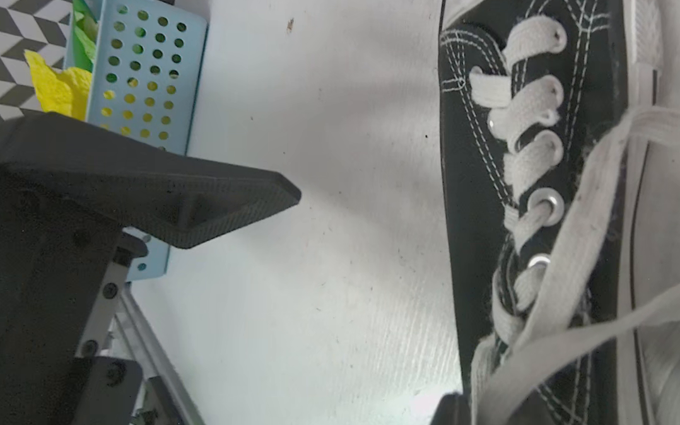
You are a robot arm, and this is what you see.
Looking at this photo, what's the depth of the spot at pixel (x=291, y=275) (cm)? 30.2 cm
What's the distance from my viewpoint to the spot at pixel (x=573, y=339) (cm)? 9.0 cm
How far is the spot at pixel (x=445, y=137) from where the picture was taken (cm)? 16.6 cm
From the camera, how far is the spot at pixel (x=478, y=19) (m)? 0.146 m
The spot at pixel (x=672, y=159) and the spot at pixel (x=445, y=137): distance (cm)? 8.2 cm
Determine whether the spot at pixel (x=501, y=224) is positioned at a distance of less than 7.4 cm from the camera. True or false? false
